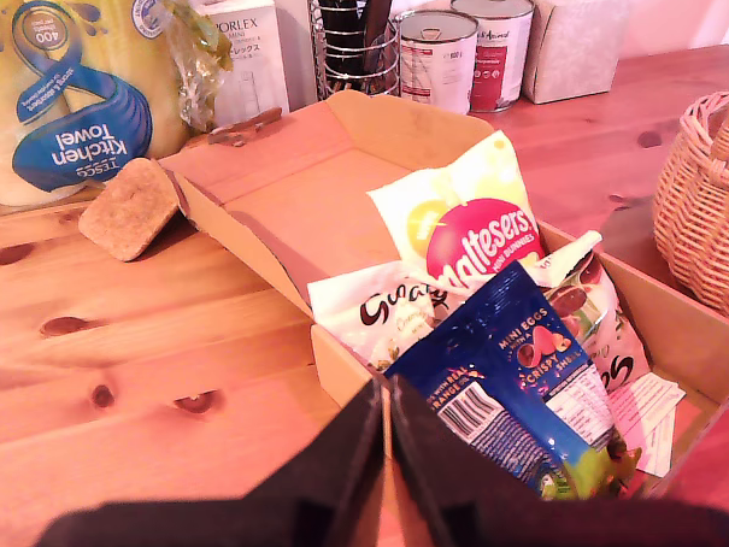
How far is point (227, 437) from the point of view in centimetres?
36.4

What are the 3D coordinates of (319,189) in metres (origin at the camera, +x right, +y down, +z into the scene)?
(-0.042, -0.078, 0.509)

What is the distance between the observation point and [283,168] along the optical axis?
1.755 feet

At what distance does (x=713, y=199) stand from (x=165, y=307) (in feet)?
1.393

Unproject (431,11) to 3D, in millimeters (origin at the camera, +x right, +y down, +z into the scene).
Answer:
(80, -312, 653)

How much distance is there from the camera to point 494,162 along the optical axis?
417mm

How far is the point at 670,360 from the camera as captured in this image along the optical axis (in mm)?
381

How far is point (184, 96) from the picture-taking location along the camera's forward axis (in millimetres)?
561

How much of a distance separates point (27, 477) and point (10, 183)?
0.325 m

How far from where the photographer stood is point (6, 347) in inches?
16.95

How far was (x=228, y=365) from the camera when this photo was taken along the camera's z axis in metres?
0.409

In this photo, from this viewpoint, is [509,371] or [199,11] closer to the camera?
[509,371]

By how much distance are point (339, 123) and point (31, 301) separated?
0.329 meters

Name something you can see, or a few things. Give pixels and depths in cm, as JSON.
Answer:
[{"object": "dark blue bag", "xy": [504, 383], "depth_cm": 32.6}, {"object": "white bag", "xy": [371, 311], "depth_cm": 35.6}, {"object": "cork square", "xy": [131, 207], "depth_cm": 51.9}]

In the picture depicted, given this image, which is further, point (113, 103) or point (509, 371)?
point (113, 103)

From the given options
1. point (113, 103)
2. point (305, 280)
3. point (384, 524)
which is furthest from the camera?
point (113, 103)

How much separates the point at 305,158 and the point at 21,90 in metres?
0.261

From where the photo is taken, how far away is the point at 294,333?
43.0 cm
